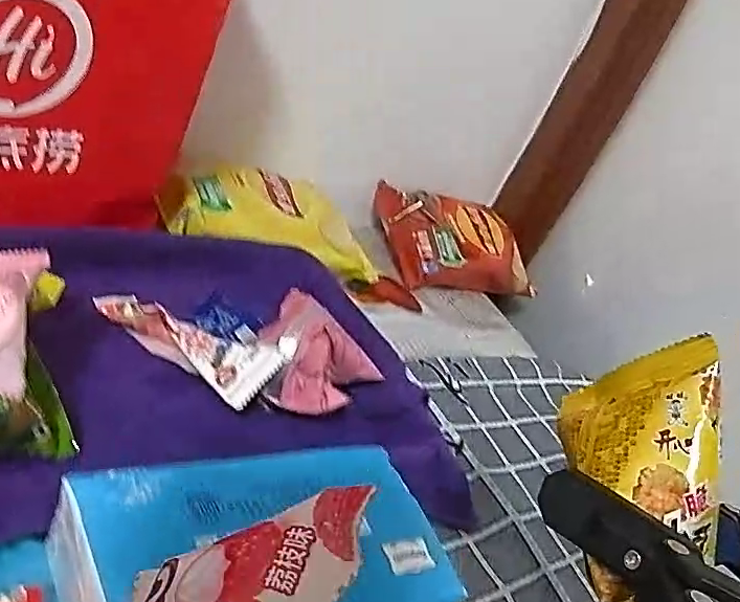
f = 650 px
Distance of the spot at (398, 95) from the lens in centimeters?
Around 60.9cm
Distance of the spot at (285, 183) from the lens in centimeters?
Around 55.3cm
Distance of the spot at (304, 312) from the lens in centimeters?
Around 37.1cm
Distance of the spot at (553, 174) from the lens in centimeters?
Around 73.6cm
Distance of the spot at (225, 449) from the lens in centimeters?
Around 32.4cm
